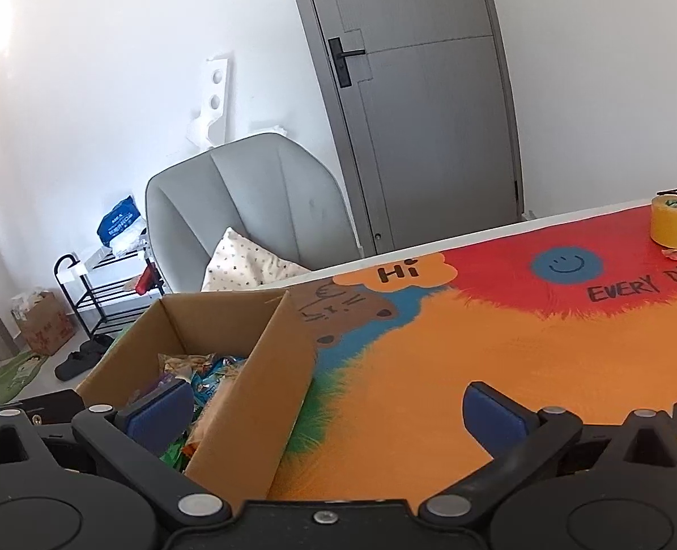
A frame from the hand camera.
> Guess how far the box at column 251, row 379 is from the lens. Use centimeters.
28.3 cm
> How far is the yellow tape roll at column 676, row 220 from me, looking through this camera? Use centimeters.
40.8 cm
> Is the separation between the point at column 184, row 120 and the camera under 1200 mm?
no
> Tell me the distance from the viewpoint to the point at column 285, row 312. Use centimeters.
34.3 cm
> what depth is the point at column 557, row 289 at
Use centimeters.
43.0 cm
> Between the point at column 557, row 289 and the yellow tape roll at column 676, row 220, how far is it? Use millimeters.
205 mm
